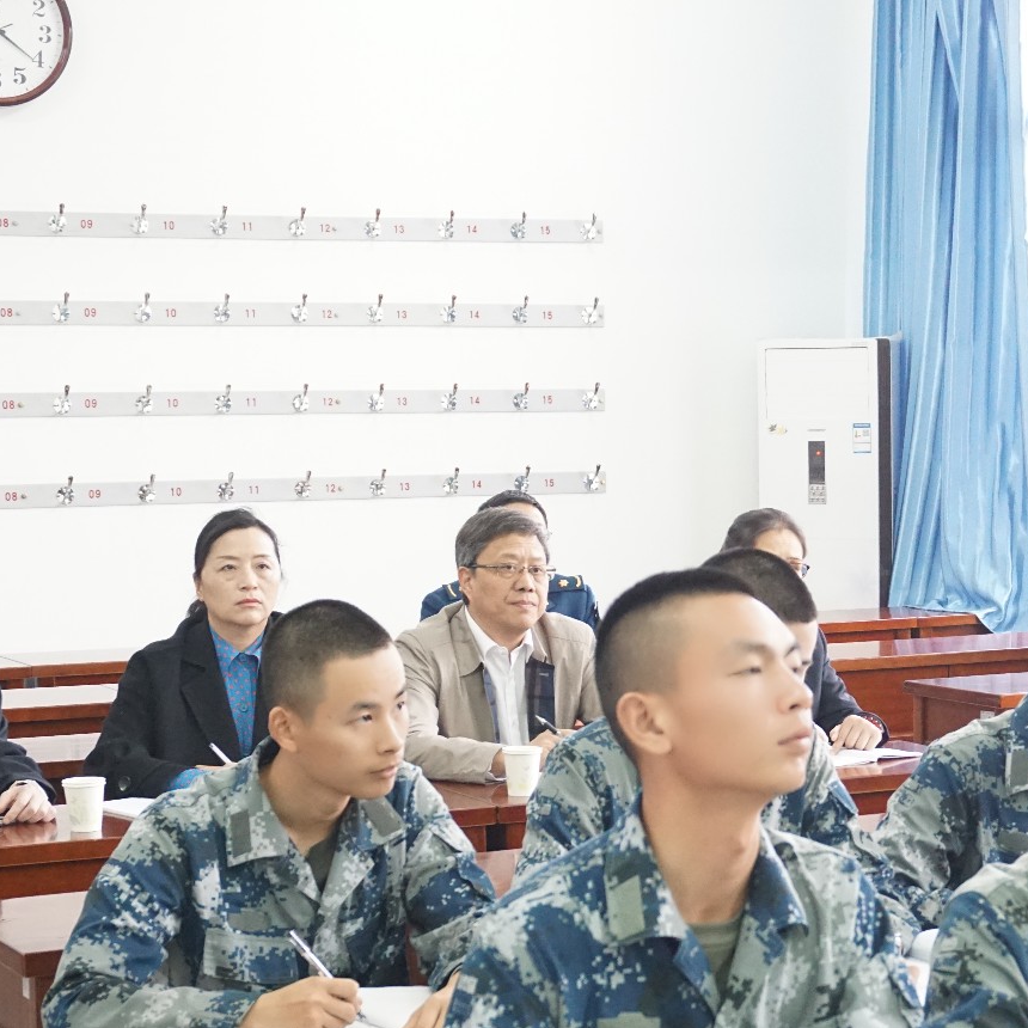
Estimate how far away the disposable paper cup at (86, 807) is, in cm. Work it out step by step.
Edges: (83, 775), (83, 833)
Actual size ≈ 10.3 cm
Size in pixels = 833 - 775 = 58 px
Focal length ≈ 2710 px
Distance from the camera = focal length × actual size / size in pixels = 2710 × 10.3 / 58 = 481.3 cm
